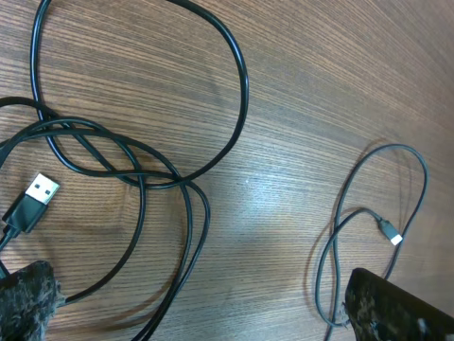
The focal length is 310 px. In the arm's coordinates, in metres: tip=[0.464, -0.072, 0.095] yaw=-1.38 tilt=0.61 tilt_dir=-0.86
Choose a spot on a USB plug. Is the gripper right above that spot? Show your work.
USB plug: pixel (26, 211)
Where the gripper would land: (110, 201)
Gap right in the image ≈ -0.044 m
Gap up in the image ≈ 0.002 m
Image right, in the arm's axes = (cos(yaw), sin(yaw)) = (cos(-1.38), sin(-1.38)) = (0.190, -0.982)
Image up, in the arm's axes = (-sin(yaw), cos(yaw)) = (0.982, 0.190)
Move = gap right × image right + gap up × image up = -0.044 × (0.190, -0.982) + 0.002 × (0.982, 0.190) = (-0.006, 0.044) m
Target = tip + move = (0.464, -0.072) + (-0.006, 0.044) = (0.458, -0.028) m
Length of the move = √((-0.006)² + 0.044²) = 0.044 m
Lined up (within 0.02 m)? 0.044 ≥ 0.02, so no
